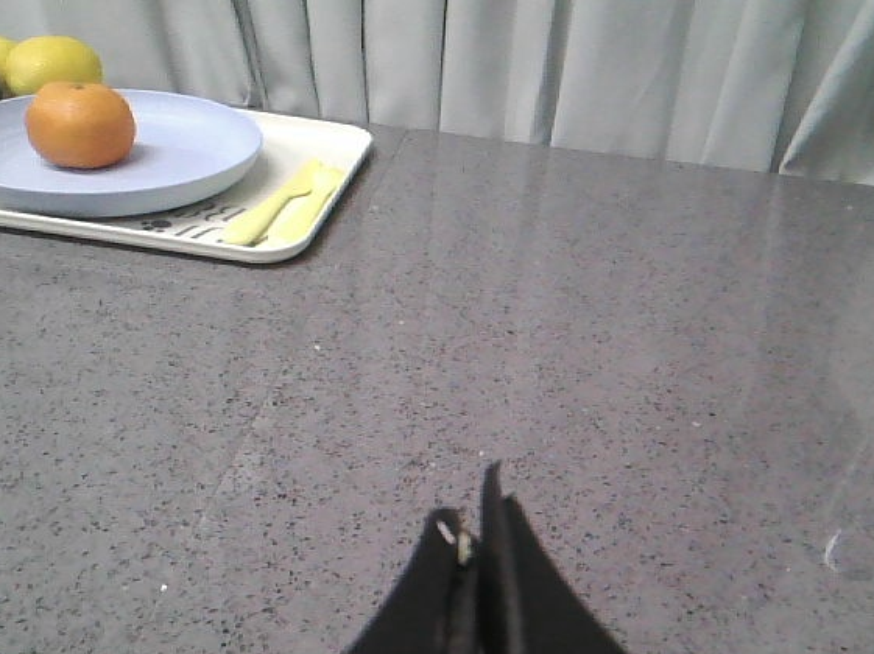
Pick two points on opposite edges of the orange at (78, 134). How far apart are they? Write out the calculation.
True size ≈ 6.1 cm
Edges: (77, 167), (82, 83)
Size in the image = √((82 - 77)² + (167 - 83)²) = 84 px
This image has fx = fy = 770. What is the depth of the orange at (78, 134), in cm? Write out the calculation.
Distance from the camera = focal length · true size / size in the image = 770 · 6.1 / 84 = 55.9 cm
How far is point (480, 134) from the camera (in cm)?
77.3
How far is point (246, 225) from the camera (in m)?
0.54
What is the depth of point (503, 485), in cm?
35.9
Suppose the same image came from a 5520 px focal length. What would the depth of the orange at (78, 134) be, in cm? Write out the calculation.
Distance from the camera = focal length · true size / size in the image = 5520 · 6.1 / 84 = 400.9 cm
